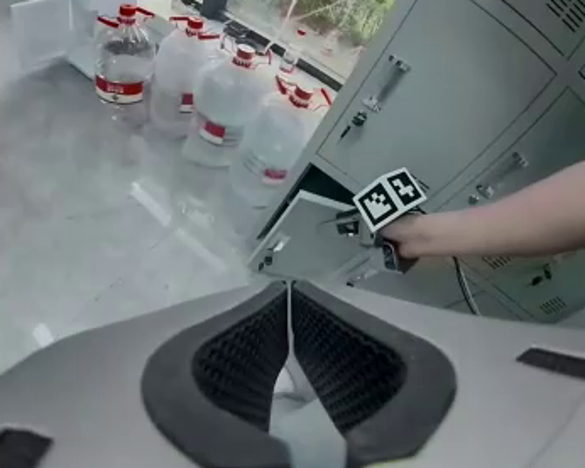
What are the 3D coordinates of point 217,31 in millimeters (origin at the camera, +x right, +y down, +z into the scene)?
(-387, -1005, 980)

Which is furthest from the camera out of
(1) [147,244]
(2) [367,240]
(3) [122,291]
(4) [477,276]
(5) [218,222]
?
(5) [218,222]

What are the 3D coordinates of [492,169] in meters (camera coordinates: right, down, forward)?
(0.387, -0.101, 0.411)

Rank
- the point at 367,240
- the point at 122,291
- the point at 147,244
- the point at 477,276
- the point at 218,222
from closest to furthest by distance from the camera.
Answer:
the point at 367,240, the point at 477,276, the point at 122,291, the point at 147,244, the point at 218,222

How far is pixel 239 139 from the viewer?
91.5 cm

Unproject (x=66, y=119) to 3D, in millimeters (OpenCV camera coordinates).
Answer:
(-1009, -443, 813)

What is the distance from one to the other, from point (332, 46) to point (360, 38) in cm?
15.7

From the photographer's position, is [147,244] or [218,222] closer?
[147,244]

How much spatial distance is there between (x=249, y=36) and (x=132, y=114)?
71.7 centimetres

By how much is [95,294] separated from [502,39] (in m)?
1.116

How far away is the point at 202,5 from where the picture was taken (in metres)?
0.971

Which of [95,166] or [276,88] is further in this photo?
[95,166]

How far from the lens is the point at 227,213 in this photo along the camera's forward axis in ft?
3.255

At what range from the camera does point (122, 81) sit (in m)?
0.735

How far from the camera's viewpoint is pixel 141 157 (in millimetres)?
922

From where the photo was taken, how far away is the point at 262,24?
1.055 m

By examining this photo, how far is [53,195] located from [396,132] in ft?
3.551

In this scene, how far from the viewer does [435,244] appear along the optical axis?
0.356 meters

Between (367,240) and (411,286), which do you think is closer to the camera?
(367,240)

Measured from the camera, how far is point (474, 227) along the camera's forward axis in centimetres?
31.6

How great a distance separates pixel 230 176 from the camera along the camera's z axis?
39.21 inches

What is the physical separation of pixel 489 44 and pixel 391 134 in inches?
9.42

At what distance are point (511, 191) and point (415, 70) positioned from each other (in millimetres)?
314
